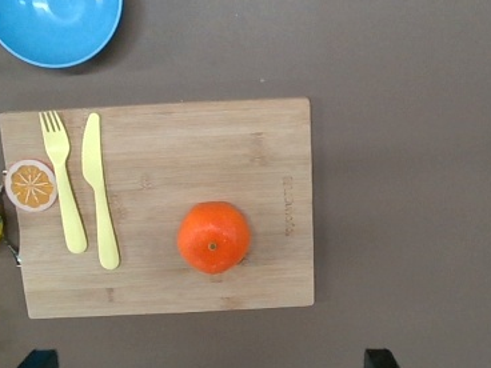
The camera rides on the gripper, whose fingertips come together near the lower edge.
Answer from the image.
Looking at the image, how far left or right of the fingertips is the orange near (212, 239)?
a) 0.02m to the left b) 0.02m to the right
a)
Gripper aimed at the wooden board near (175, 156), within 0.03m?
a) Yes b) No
b)
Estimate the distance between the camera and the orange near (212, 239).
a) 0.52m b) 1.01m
a)
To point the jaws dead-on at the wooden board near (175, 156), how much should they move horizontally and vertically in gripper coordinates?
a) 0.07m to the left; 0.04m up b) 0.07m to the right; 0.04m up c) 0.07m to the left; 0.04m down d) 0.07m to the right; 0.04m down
a)
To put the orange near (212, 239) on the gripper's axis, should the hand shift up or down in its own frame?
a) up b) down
b)
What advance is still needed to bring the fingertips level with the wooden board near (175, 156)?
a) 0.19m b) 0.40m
b)
